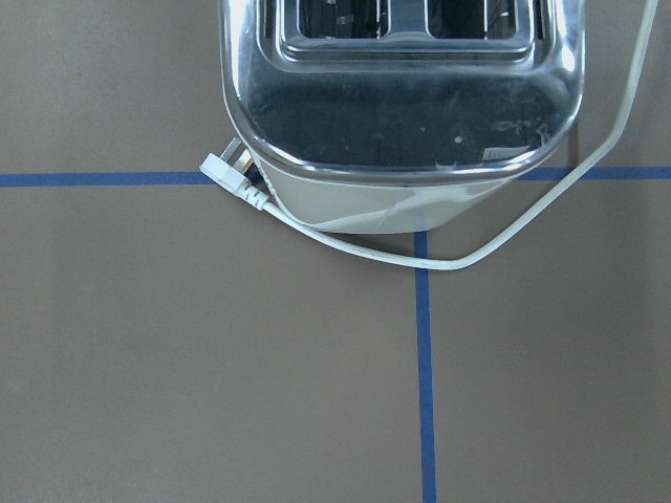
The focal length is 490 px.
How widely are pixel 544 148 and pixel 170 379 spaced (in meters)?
0.308

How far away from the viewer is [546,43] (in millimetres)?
206

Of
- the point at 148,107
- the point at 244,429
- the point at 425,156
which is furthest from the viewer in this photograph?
the point at 148,107

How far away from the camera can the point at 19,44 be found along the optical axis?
398mm

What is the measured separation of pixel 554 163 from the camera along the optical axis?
1.278 feet

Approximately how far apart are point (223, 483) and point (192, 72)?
1.062ft

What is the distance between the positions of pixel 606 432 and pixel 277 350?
25.9cm

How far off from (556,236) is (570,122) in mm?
201

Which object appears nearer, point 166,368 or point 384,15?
point 384,15

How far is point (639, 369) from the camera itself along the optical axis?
375 mm

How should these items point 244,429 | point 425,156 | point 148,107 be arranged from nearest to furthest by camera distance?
point 425,156, point 244,429, point 148,107

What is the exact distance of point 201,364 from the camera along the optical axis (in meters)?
0.374

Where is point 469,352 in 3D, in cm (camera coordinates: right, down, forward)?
(10.3, 7.7, 37.6)

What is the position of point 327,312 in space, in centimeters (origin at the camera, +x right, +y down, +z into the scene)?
(-0.6, 4.6, 37.8)

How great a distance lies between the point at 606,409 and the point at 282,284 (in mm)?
267

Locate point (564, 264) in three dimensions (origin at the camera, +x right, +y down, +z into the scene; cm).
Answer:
(18.0, 0.9, 38.2)

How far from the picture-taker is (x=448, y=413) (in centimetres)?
37.2

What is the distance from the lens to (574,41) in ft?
0.676

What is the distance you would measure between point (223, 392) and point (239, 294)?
0.246 ft

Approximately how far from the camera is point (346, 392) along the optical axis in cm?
37.3

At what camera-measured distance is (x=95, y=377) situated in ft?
1.224

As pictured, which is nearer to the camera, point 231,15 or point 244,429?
point 231,15

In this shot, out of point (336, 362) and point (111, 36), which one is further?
point (111, 36)
